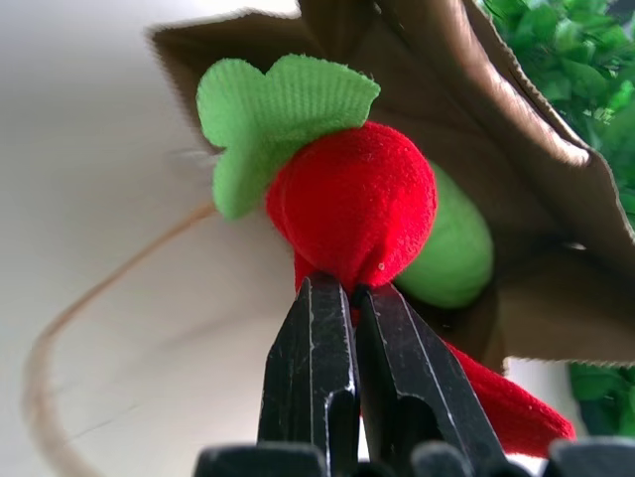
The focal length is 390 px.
how far away is the green plush toy seen at 450,248 from the camera in this shot
A. 6.9 in
B. 3.9 in
Answer:
A
Camera distance of the surface at 317,148?
A. 11.3 in
B. 6.5 in
C. 3.7 in
D. 19.7 in
Answer:
C
distance camera the red chili toy seen at 357,200
A. 7.4 in
B. 3.4 in
Answer:
B
Where along the depth axis is the surface at 280,155, counting from the camera?
A. 4.0 in
B. 2.0 in
Answer:
A
Kindly provide the distance between the green plush toy seen at 450,248 and the red chili toy seen at 357,200.
A. 7.0 in
B. 11.9 in
C. 4.1 in
Answer:
C
Distance between the surface at 331,79 and the surface at 306,336 please
A. 2.2 in
B. 1.4 in
Answer:
A
From where the camera sits, does the surface at 417,196 lie nearer than the surface at 306,336?
A. No
B. Yes
Answer:
A
